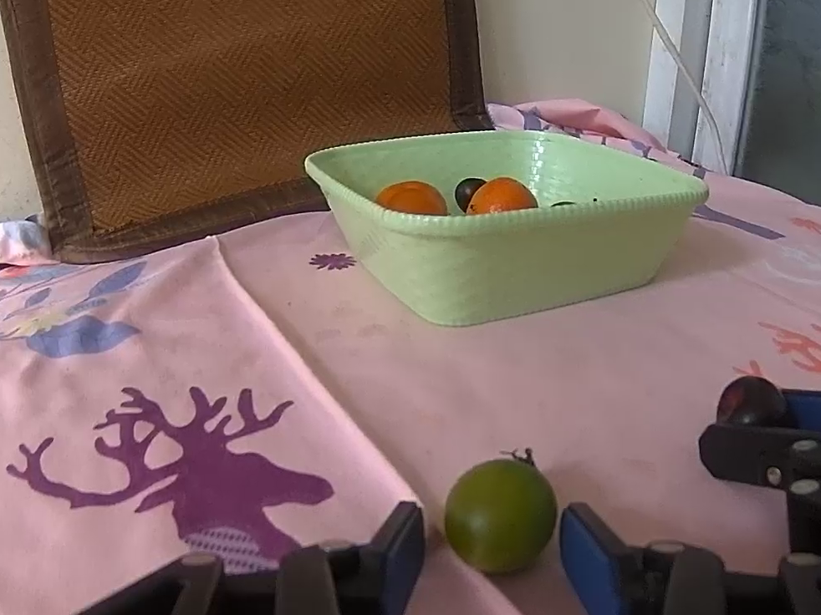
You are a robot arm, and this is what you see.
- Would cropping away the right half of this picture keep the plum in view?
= no
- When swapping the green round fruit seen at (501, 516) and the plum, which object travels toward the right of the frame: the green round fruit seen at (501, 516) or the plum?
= the green round fruit
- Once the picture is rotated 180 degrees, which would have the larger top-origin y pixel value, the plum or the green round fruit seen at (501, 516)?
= the plum
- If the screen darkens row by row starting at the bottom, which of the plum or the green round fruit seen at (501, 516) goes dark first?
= the green round fruit
